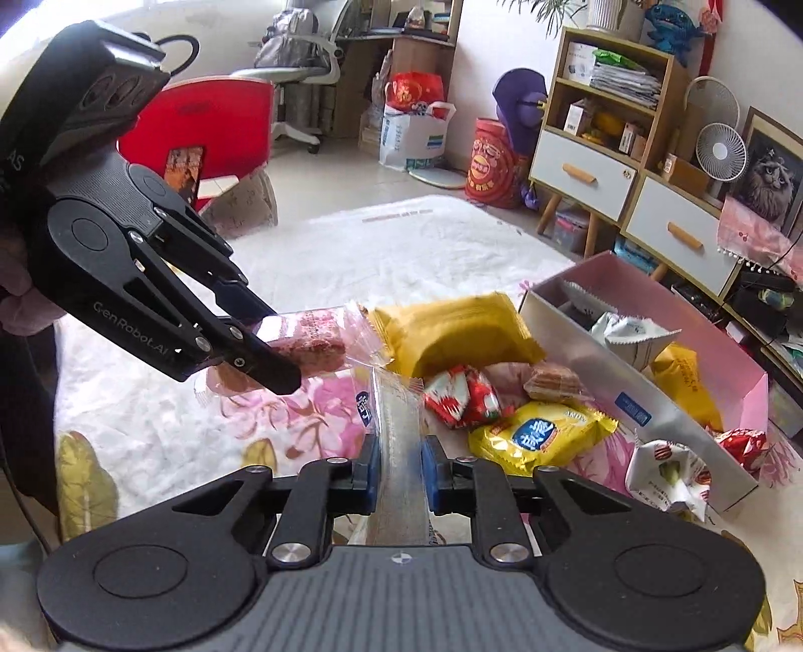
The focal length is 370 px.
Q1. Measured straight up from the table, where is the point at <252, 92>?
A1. roughly 16 cm

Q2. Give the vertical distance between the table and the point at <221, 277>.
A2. roughly 8 cm

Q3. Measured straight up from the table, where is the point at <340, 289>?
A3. roughly 0 cm

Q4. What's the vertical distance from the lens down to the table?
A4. roughly 20 cm

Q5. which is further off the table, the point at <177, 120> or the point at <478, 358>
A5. the point at <177, 120>

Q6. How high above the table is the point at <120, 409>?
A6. roughly 0 cm

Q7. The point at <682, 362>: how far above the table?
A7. roughly 4 cm

